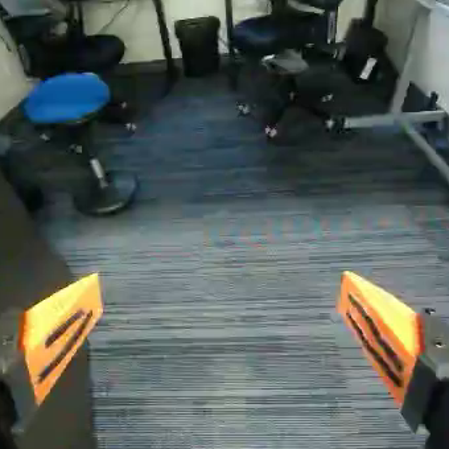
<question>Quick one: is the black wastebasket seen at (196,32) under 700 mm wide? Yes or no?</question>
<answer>yes</answer>
